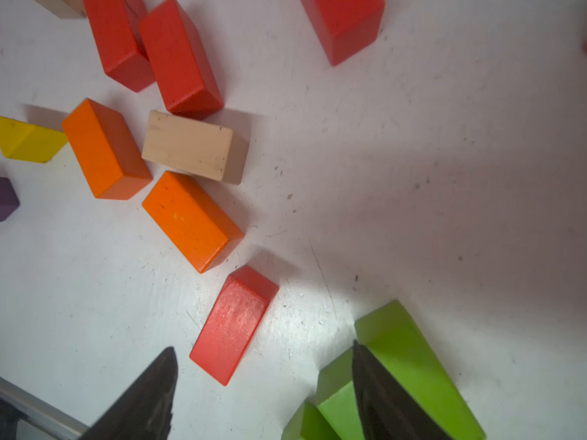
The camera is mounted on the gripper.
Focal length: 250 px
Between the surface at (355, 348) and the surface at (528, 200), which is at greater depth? the surface at (528, 200)
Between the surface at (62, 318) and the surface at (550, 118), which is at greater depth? the surface at (62, 318)
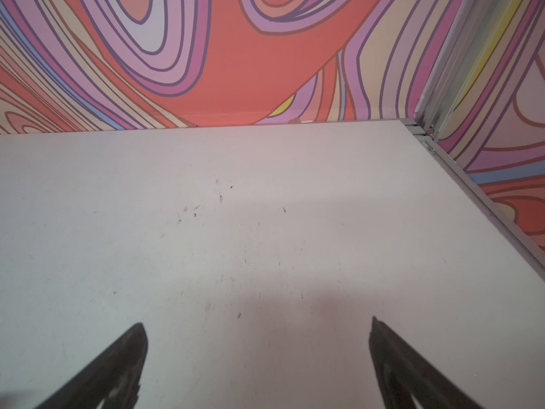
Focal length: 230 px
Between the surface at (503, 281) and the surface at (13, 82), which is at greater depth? the surface at (13, 82)
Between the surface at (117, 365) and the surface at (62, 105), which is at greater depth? the surface at (62, 105)
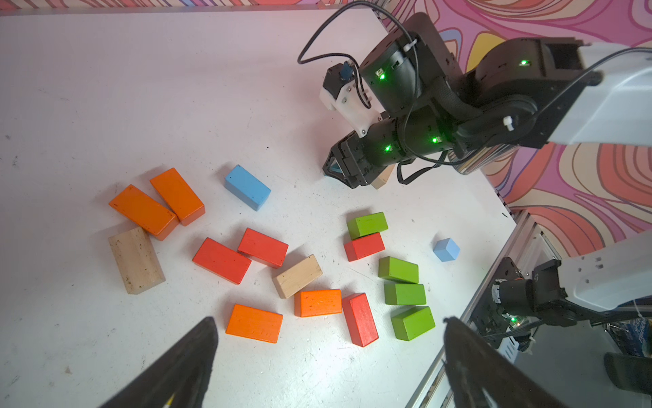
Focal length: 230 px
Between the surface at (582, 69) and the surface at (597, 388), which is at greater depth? the surface at (597, 388)
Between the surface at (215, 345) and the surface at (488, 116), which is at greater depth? the surface at (488, 116)
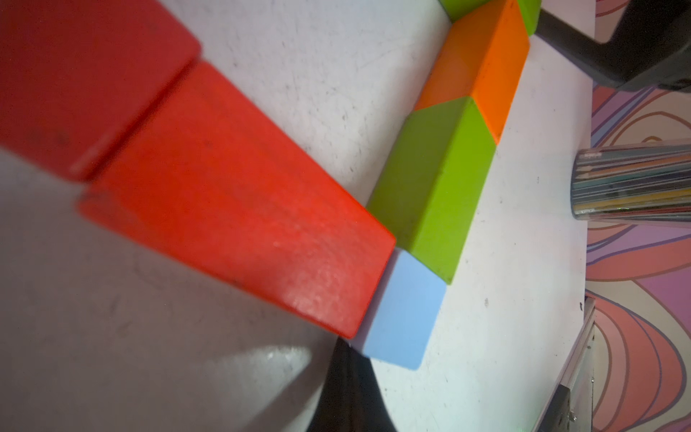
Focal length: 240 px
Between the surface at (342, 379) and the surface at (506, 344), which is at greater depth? the surface at (506, 344)
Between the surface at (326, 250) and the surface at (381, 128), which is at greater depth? the surface at (381, 128)
